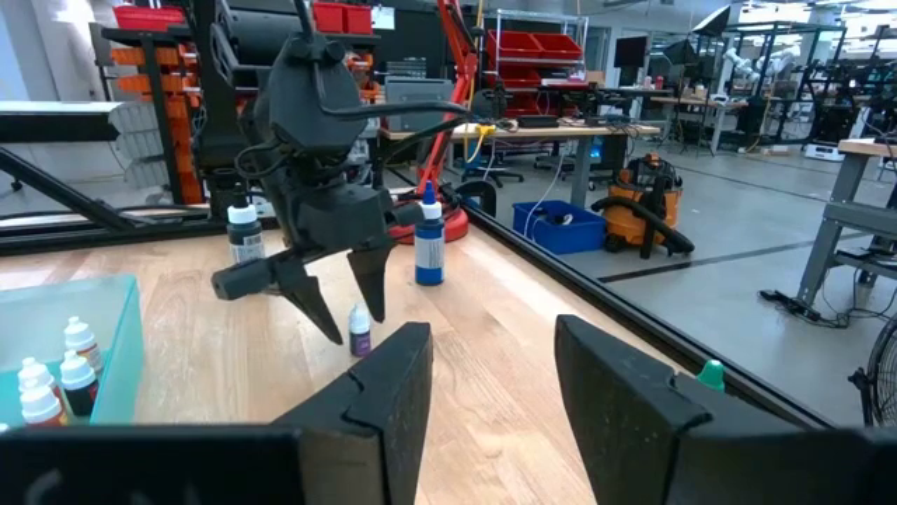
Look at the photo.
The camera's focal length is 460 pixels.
Question: Putting the white cap near <76, 371> and the small bottle near <428, 250> in a lunchbox without changing their sideways order in the image, on which side does the small bottle near <428, 250> end up: left or right?
Answer: right

Question: If you swept your eyes down from the top edge of the picture, which of the white cap near <76, 371> or the small bottle near <428, 250> would you come to first?
Answer: the small bottle

Question: Using a depth slice that isolates whichever of the white cap near <76, 371> and the small bottle near <428, 250> is nearer, would the slice exclude the small bottle near <428, 250>?
Answer: yes

Question: Which side of the white cap near <76, 371>, left or right in the camera view, faces away from the small bottle near <428, 250>?
Answer: left

